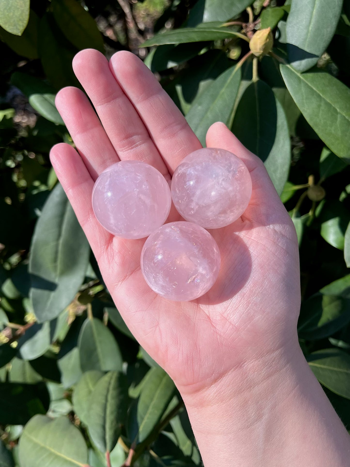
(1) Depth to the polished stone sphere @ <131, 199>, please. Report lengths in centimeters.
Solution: approx. 27.5 cm
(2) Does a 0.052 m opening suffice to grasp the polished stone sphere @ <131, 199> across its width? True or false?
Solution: true
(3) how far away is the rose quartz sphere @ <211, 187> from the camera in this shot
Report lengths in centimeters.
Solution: approx. 27.4 cm
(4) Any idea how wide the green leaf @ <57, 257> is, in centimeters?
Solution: approx. 3.2 cm
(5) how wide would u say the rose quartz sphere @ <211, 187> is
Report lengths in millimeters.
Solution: approx. 39 mm
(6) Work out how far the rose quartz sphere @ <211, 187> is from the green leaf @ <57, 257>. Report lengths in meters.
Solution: approx. 0.100 m
